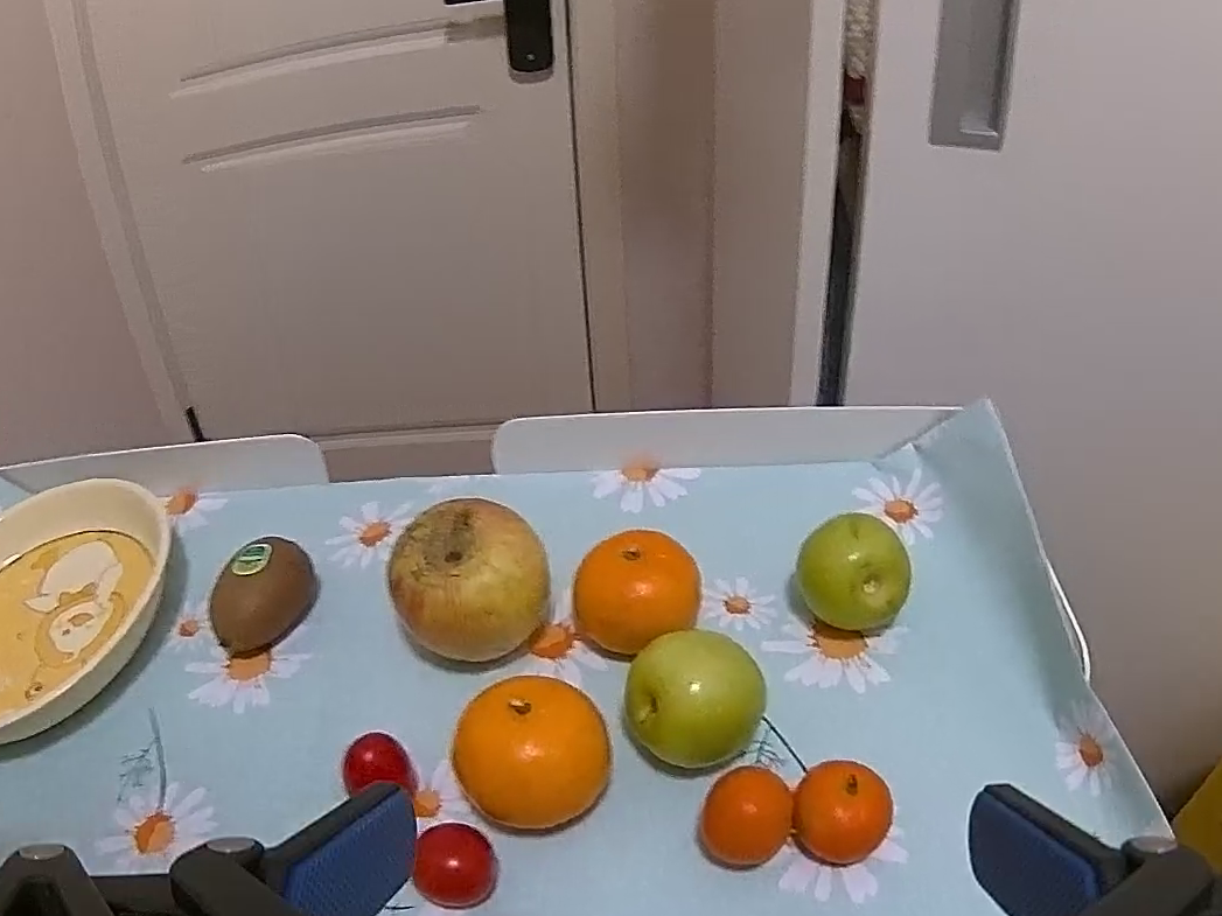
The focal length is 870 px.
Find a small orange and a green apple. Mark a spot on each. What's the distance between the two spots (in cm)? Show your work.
Small orange: at (840, 803), depth: about 30.7 cm
Green apple: at (698, 686), depth: about 32.6 cm
Difference across the image: about 6.6 cm
Depth difference = 32.6 - 30.7 = 1.9 cm
Straight-line distance = sqrt(difference across the image^2 + depth difference^2) = sqrt(6.6^2 + 1.9^2) = 6.9 cm
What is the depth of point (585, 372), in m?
1.424
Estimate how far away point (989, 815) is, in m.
0.122
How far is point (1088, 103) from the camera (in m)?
0.411
